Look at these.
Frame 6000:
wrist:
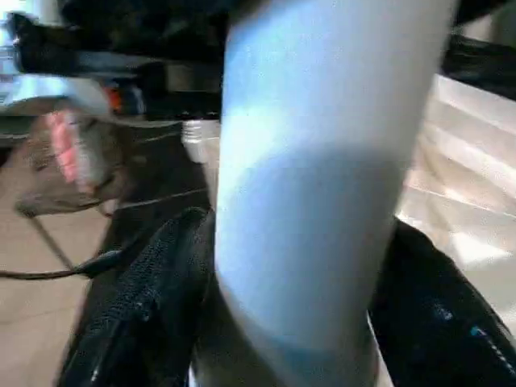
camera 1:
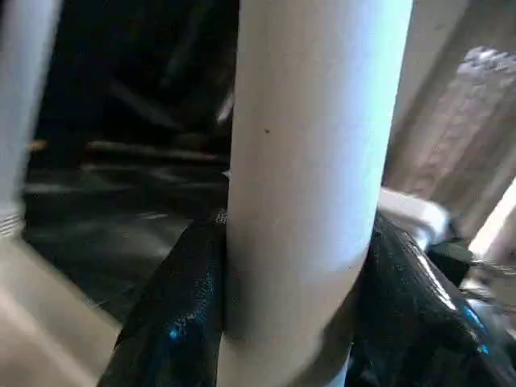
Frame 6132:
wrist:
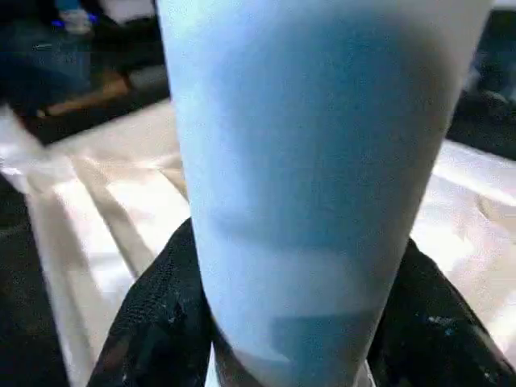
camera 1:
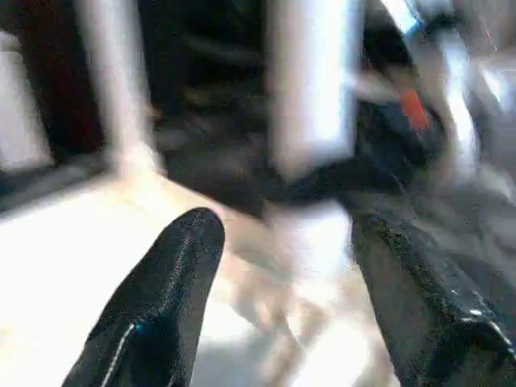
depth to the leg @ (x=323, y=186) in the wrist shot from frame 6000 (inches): 2
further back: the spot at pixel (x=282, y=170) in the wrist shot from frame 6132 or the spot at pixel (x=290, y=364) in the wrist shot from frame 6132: spot at pixel (x=290, y=364) in the wrist shot from frame 6132
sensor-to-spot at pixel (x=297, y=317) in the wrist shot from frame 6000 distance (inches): 3
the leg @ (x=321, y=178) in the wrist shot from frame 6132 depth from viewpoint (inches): 2
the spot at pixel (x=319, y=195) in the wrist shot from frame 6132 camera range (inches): 2
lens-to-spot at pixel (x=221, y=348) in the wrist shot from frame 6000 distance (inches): 3
